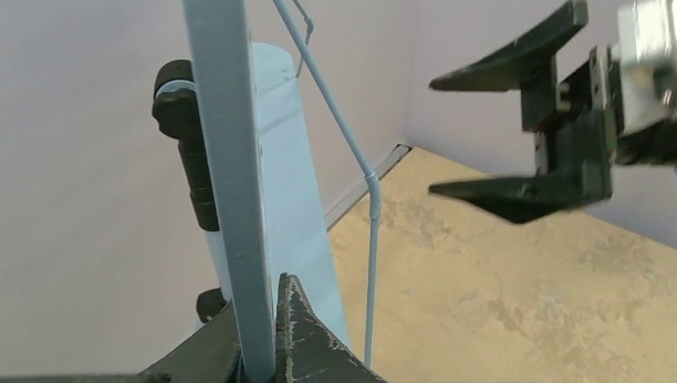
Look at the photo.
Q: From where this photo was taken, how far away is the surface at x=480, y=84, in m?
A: ~0.397 m.
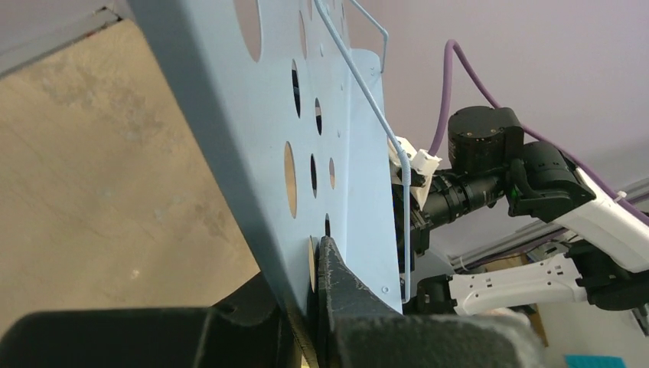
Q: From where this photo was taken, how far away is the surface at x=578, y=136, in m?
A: ~0.658 m.
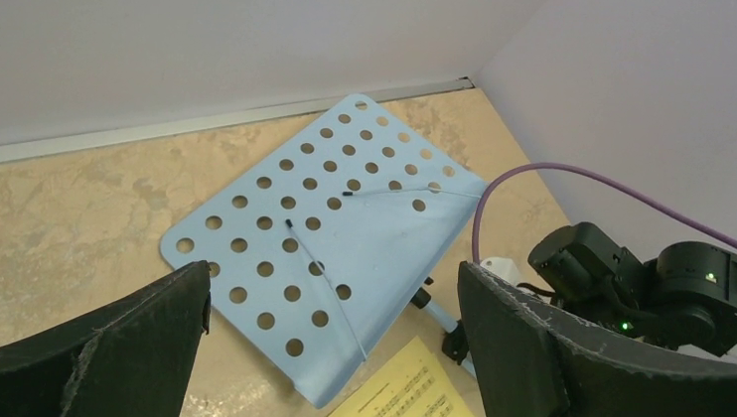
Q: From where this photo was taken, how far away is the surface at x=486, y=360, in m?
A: ~0.119 m.
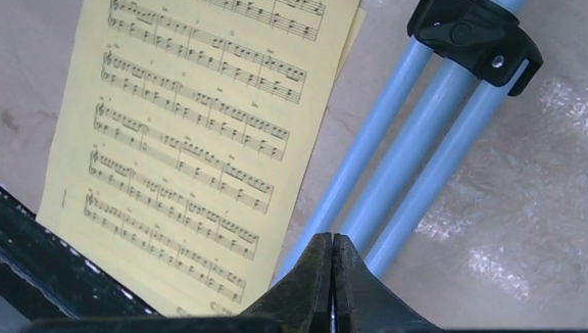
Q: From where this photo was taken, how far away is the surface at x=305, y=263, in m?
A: ~0.112 m.
